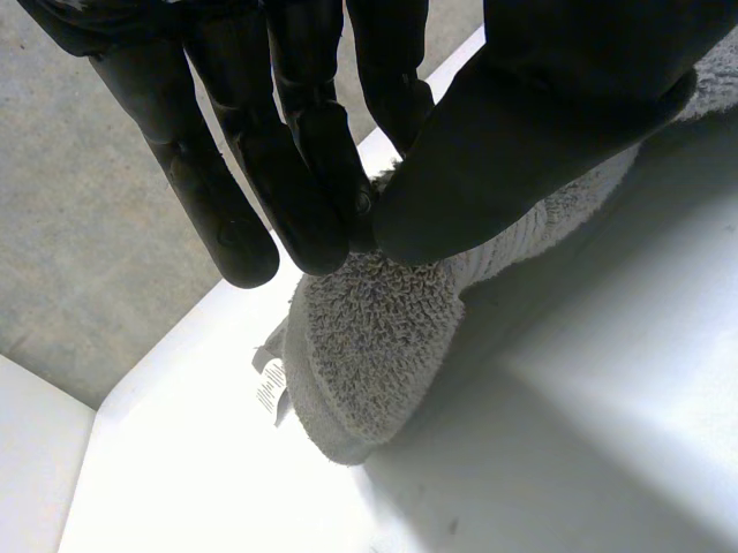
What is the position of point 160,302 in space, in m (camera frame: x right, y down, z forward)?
(-0.315, 0.033, 0.680)

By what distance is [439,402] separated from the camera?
9.06 inches

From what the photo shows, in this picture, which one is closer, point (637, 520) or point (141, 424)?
point (637, 520)

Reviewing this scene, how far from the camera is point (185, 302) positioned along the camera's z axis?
2.272 feet

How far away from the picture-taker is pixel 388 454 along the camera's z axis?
0.754 ft

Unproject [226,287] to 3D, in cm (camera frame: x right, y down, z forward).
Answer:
(-20.7, 1.0, 65.3)

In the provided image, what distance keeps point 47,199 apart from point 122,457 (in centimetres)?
35.8

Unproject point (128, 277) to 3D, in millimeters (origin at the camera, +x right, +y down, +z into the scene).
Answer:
(-351, -5, 654)

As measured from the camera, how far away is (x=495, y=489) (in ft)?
0.588

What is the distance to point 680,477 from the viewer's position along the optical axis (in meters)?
0.144

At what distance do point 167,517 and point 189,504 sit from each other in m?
0.025

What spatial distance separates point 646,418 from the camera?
6.37 inches

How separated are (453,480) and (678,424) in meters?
0.088

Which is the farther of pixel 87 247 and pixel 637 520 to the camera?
pixel 87 247

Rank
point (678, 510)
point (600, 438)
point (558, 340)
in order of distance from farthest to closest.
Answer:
point (558, 340) > point (600, 438) > point (678, 510)

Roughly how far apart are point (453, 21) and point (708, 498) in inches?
31.52

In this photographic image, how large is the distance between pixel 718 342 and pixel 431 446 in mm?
124

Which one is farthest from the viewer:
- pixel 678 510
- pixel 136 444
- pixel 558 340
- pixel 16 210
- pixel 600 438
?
pixel 16 210

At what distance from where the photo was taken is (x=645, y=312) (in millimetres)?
192

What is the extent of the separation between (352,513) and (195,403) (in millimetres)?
275

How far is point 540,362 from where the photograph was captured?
208mm

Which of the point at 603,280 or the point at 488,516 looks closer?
the point at 488,516

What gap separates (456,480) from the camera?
19.3 cm
